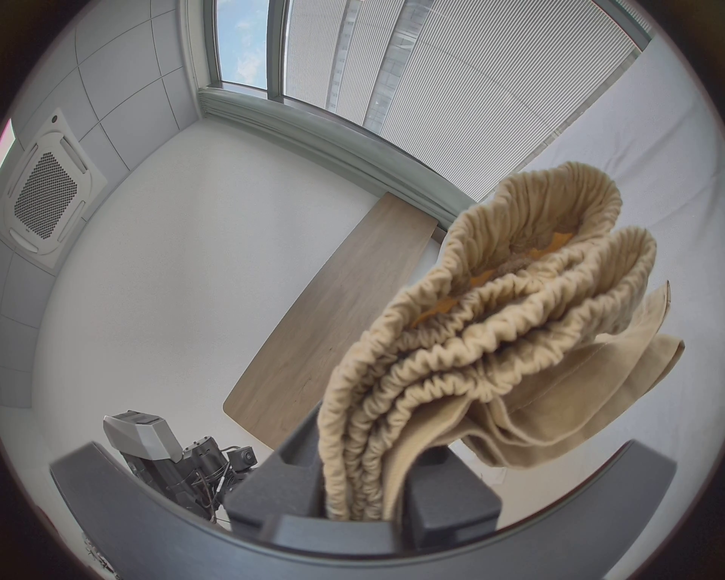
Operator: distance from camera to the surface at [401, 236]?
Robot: about 107.7cm
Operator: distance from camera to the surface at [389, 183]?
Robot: about 109.2cm
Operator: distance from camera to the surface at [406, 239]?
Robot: about 107.7cm
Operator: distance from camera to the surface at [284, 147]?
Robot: about 119.9cm
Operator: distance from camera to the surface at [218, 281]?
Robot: about 85.0cm
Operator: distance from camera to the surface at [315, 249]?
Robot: about 102.6cm
